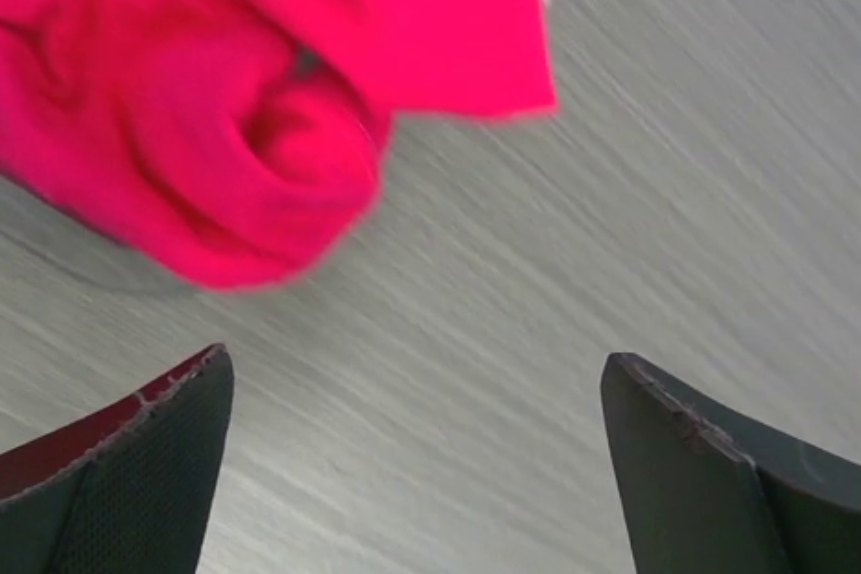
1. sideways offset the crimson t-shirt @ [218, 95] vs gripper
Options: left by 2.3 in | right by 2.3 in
left by 2.3 in
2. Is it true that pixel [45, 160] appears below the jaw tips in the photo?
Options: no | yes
no
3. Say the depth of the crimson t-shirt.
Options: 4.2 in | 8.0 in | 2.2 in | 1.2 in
8.0 in
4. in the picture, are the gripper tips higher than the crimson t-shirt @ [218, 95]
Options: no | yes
no
